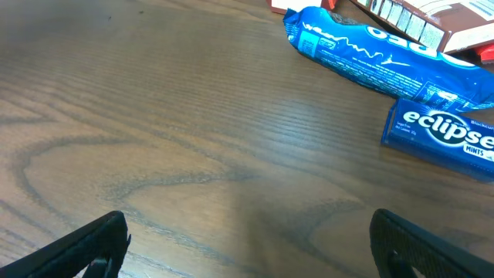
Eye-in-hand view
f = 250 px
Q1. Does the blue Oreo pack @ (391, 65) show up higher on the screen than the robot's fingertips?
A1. Yes

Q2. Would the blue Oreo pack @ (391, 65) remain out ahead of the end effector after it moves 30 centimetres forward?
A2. No

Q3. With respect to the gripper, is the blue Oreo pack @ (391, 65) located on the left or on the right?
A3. right

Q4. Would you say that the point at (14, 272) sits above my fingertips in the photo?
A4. No

